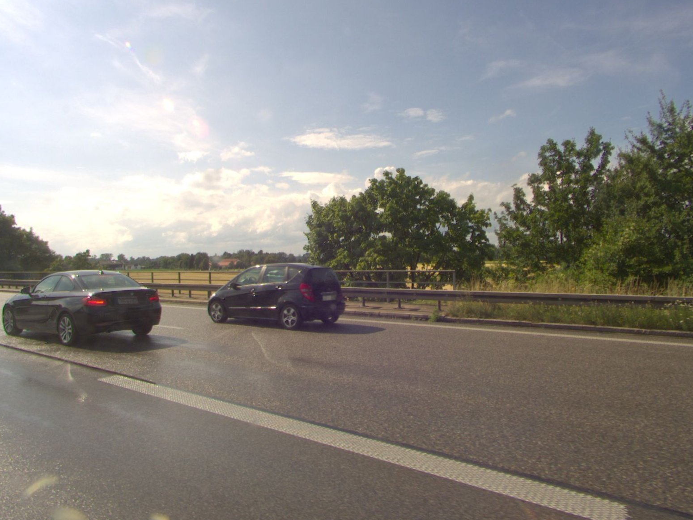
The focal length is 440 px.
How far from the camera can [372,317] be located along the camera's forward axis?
1317cm

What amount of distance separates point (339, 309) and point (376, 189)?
1442cm

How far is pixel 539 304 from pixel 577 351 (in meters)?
3.94

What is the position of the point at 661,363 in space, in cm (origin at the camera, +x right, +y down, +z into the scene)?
(481, 152, 704)

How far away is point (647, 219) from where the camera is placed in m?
14.6

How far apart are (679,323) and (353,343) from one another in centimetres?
718

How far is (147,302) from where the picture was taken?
8711 millimetres

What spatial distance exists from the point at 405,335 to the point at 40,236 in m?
55.6

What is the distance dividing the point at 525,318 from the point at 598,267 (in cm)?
480

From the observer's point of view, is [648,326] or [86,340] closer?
[86,340]

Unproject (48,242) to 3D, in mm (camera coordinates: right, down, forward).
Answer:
(-36150, -2084, 51105)

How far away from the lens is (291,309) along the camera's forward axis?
410 inches

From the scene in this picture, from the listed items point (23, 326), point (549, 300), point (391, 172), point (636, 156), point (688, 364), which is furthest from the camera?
point (391, 172)

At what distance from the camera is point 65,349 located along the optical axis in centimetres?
784

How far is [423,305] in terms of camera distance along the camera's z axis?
1477 centimetres

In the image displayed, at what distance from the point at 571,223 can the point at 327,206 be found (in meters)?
12.2

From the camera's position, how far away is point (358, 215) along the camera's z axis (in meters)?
21.7

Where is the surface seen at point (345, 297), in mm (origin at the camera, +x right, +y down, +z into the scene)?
(-46, 870, 10649)

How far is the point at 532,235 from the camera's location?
57.0 feet

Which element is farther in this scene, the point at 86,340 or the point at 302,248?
the point at 302,248

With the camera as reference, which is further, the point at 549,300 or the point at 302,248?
the point at 302,248

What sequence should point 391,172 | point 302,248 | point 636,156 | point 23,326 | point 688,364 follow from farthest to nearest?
1. point 302,248
2. point 391,172
3. point 636,156
4. point 23,326
5. point 688,364

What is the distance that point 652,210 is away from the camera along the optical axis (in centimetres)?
1591
